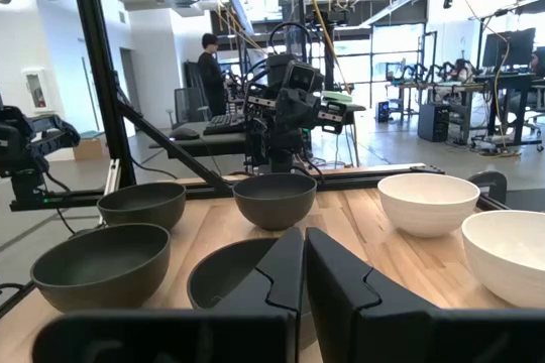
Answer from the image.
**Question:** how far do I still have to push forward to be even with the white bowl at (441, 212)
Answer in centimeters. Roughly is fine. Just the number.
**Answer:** 33

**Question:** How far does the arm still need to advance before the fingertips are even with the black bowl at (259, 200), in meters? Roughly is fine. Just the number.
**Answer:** 0.39

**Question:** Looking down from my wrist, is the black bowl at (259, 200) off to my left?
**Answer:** yes

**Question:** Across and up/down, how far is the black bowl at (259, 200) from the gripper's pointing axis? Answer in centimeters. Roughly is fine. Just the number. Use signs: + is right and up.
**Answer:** (-4, -15)

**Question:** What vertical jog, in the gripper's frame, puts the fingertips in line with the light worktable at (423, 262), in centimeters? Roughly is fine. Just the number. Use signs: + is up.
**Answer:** -21

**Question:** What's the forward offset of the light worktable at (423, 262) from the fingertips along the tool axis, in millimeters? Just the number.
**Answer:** 293

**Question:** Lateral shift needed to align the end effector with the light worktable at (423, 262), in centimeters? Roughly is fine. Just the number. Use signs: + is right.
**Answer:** +19

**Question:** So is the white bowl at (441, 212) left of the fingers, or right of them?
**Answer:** right

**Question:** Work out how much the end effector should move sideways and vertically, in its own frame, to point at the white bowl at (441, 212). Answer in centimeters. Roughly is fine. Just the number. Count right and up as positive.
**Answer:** (+23, -15)

